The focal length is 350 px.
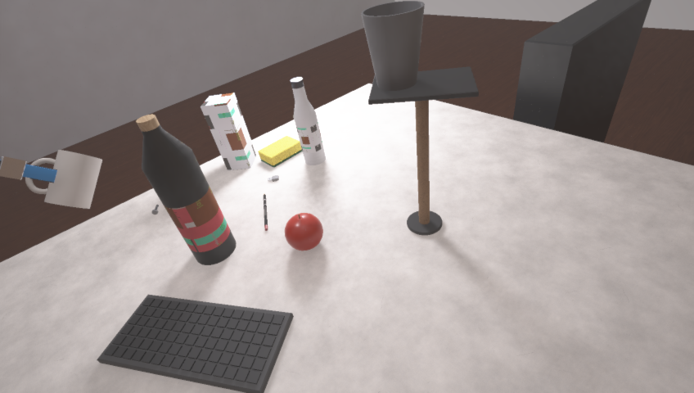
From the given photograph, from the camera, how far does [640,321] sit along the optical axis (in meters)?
0.51

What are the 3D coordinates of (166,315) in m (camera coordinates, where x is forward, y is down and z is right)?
(0.627, 0.211, -0.319)

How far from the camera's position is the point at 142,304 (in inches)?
25.79

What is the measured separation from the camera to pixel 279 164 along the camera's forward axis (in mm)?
1010

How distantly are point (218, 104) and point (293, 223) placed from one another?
16.46 inches

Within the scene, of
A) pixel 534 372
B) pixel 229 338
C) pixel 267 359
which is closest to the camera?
pixel 534 372

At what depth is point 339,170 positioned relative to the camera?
3.088 feet

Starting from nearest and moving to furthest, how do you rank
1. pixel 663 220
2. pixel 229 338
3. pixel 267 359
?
pixel 267 359 → pixel 229 338 → pixel 663 220

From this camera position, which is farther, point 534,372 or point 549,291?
point 549,291

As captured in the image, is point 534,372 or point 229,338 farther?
point 229,338

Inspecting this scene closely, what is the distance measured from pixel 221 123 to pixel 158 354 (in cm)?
57.9

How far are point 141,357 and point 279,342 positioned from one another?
0.740 ft

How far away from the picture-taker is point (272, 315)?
59.3cm

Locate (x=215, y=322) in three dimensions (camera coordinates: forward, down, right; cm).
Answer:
(59.9, 21.4, -22.2)

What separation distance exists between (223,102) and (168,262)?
16.21 inches

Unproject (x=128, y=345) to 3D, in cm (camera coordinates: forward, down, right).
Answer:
(59.0, 24.8, -36.3)

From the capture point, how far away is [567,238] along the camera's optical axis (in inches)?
25.58

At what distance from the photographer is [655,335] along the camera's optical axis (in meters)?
0.49

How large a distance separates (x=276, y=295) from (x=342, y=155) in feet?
1.55

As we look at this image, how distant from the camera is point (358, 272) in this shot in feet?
2.17

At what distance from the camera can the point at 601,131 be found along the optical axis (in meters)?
1.43

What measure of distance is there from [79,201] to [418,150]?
647mm
